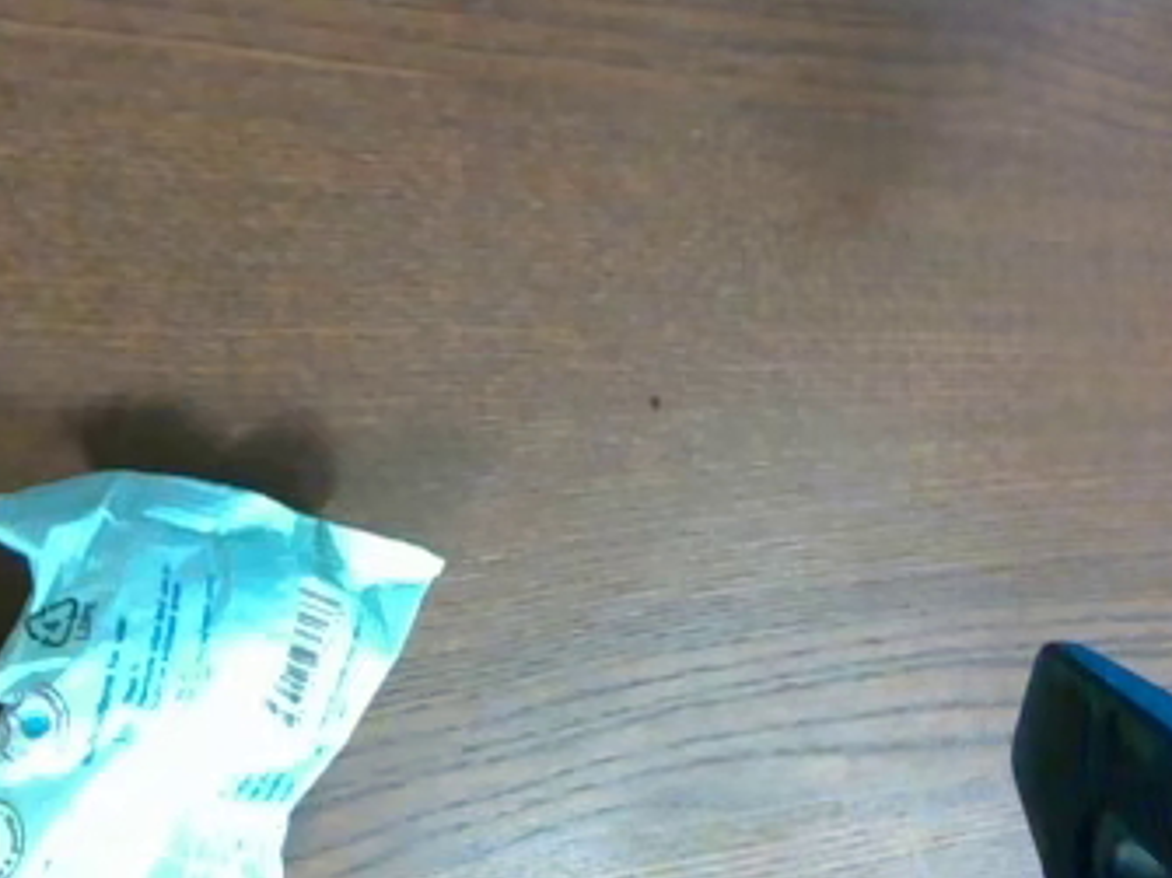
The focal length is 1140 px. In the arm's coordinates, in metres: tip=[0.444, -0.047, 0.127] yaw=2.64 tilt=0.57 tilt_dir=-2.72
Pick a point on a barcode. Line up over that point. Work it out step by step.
Barcode: pixel (316, 603)
Going straight down, the gripper lands at: (224, 491)
Gap right in the picture ≈ 0.014 m
Gap up in the picture ≈ -0.017 m
Picture right, in the arm's axes = (cos(yaw), sin(yaw)) = (cos(2.64), sin(2.64)) = (-0.877, 0.481)
Picture up, in the arm's axes = (-sin(yaw), cos(yaw)) = (-0.481, -0.877)
Move = gap right × picture right + gap up × picture up = 0.014 × (-0.877, 0.481) + (-0.017) × (-0.481, -0.877) = (-0.004, 0.022) m
Target = tip + move = (0.444, -0.047) + (-0.004, 0.022) = (0.440, -0.025) m
Length of the move = √((-0.004)² + 0.022²) = 0.022 m
Lined up already (within 0.02 m)? 0.022 ≥ 0.02, so no
